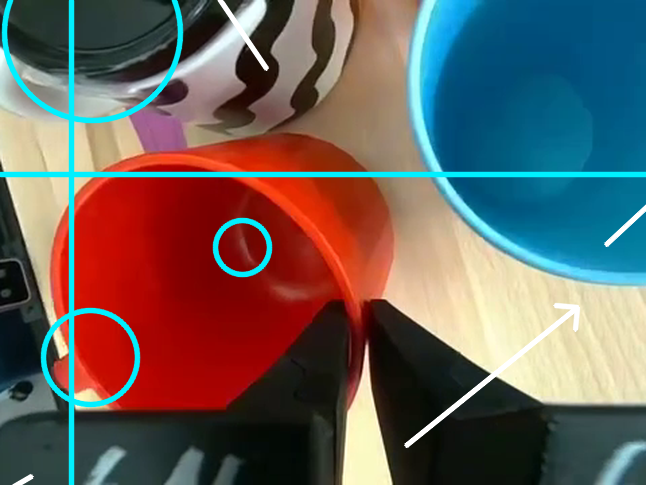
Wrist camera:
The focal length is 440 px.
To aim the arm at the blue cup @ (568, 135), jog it 0.086 metres right and 0.035 metres up.
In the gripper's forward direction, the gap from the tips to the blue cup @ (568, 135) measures 0.077 metres.
